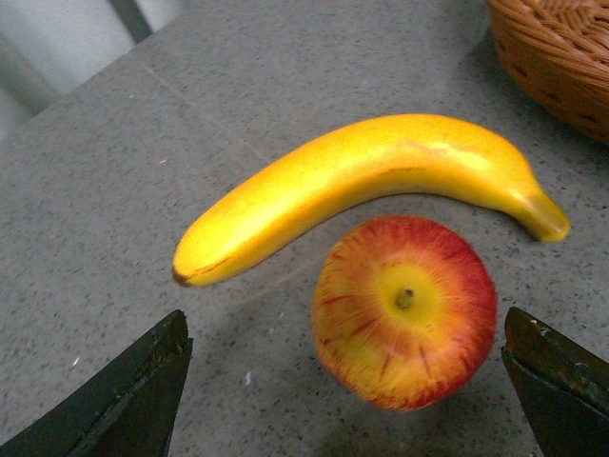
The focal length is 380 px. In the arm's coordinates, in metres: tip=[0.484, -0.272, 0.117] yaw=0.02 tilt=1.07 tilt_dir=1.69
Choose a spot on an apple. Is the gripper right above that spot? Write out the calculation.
Apple: pixel (403, 309)
Spot straight below the gripper: (342, 339)
Offset right in the image ≈ 0.020 m
Offset up in the image ≈ 0.010 m
Image right, in the arm's axes = (cos(yaw), sin(yaw)) = (cos(0.02), sin(0.02)) = (1.000, 0.020)
Image up, in the arm's axes = (-sin(yaw), cos(yaw)) = (-0.020, 1.000)
Move = offset right · image right + offset up · image up = 0.020 · (1.000, 0.020) + 0.010 · (-0.020, 1.000) = (0.020, 0.010) m
New position = tip + move = (0.484, -0.272) + (0.020, 0.010) = (0.504, -0.262) m
Distance to move = √(0.020² + 0.010²) = 0.022 m
Lined up (within 0.02 m)? 0.022 ≥ 0.02, so no
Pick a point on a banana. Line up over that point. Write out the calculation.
Banana: pixel (362, 186)
Spot straight below the gripper: (342, 339)
Offset right in the image ≈ 0.011 m
Offset up in the image ≈ 0.085 m
Image right, in the arm's axes = (cos(yaw), sin(yaw)) = (cos(0.02), sin(0.02)) = (1.000, 0.020)
Image up, in the arm's axes = (-sin(yaw), cos(yaw)) = (-0.020, 1.000)
Move = offset right · image right + offset up · image up = 0.011 · (1.000, 0.020) + 0.085 · (-0.020, 1.000) = (0.009, 0.085) m
New position = tip + move = (0.484, -0.272) + (0.009, 0.085) = (0.493, -0.187) m
Distance to move = √(0.009² + 0.085²) = 0.085 m
Lined up before the move (within 0.02 m)? 0.085 ≥ 0.02, so no
